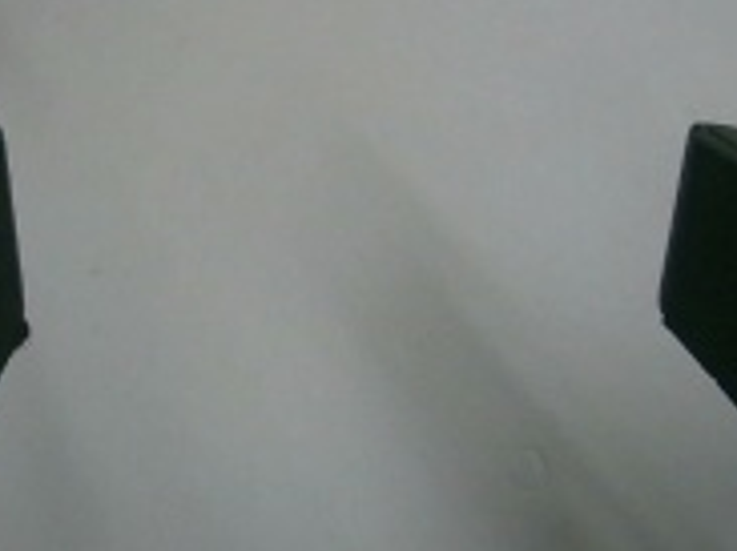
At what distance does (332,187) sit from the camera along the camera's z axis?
178 millimetres

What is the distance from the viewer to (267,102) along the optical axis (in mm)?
190

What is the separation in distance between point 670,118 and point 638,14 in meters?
0.03

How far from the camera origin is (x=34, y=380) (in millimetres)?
169

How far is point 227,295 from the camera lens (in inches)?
6.72

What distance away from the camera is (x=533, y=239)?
0.544ft

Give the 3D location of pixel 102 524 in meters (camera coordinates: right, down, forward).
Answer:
(-0.047, 0.044, 0.155)

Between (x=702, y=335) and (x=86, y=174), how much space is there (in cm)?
13.4

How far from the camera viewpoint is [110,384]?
6.55 inches

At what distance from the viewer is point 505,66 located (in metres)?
0.18

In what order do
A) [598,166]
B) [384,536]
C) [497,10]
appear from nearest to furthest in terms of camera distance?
[384,536] < [598,166] < [497,10]

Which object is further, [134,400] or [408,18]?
[408,18]

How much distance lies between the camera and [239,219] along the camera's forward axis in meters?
0.18

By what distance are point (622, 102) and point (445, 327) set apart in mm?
58

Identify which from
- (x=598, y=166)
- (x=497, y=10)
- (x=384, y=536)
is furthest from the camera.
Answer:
(x=497, y=10)

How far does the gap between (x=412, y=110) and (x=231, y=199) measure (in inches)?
1.66

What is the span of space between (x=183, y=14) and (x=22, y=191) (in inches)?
2.28

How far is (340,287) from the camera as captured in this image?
0.17 m

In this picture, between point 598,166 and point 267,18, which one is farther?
point 267,18

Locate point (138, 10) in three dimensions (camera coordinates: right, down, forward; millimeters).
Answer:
(-57, -66, 209)

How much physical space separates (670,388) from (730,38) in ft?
0.24

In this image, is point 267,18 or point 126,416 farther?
point 267,18

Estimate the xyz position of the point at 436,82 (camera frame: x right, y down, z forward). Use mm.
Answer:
(14, -41, 185)
